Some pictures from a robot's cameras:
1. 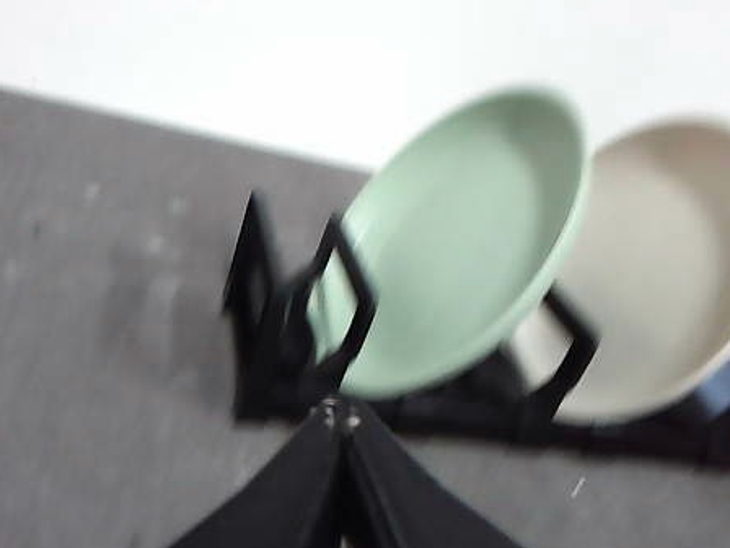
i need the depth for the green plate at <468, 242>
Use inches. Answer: 16.9in
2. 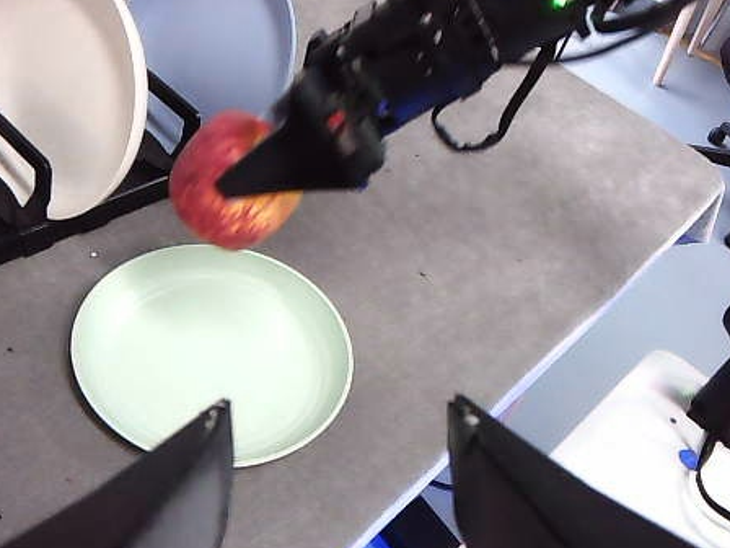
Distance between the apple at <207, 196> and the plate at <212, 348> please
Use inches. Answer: 6.1in
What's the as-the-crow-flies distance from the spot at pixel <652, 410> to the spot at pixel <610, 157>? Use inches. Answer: 14.6in
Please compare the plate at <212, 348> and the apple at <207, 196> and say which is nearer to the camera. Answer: the apple
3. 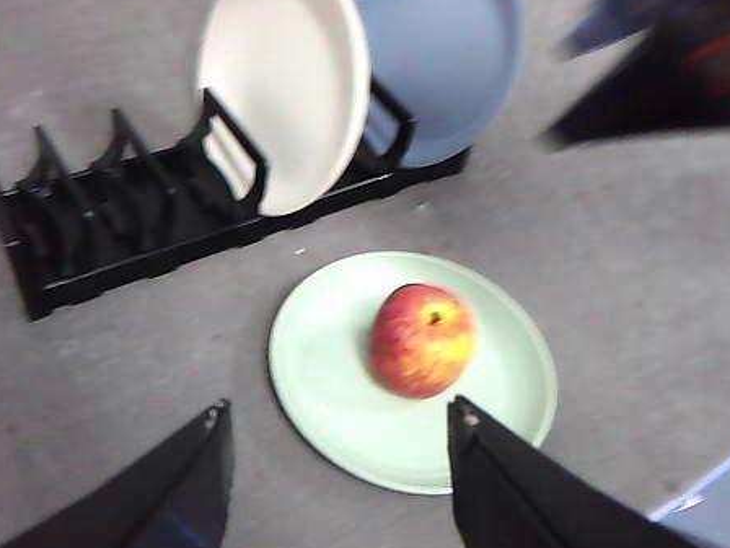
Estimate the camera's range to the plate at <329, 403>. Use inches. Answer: 20.0in
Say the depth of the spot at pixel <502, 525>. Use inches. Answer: 4.0in
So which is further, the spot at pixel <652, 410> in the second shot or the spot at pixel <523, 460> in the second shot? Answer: the spot at pixel <652, 410> in the second shot
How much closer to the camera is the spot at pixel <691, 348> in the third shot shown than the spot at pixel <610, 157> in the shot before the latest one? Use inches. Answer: 12.1in
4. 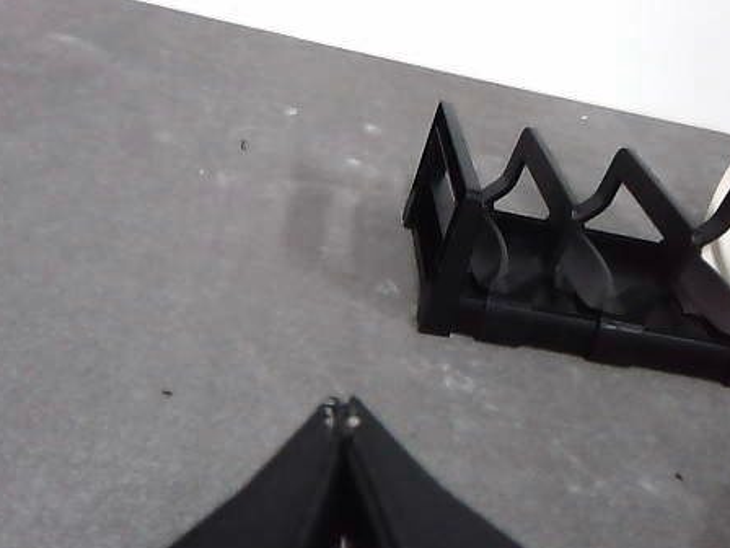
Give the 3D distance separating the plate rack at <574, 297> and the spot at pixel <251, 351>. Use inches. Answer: 7.1in
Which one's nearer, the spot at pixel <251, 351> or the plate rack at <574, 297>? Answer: the spot at pixel <251, 351>
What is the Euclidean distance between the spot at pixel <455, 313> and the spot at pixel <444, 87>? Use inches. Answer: 15.7in
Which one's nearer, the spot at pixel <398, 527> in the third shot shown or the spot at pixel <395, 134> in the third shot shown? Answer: the spot at pixel <398, 527> in the third shot shown
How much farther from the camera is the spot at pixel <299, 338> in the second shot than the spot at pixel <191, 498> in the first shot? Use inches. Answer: 9.8in
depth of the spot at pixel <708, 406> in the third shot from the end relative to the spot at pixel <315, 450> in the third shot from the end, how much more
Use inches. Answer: 4.3in
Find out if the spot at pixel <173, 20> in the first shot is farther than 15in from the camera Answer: yes
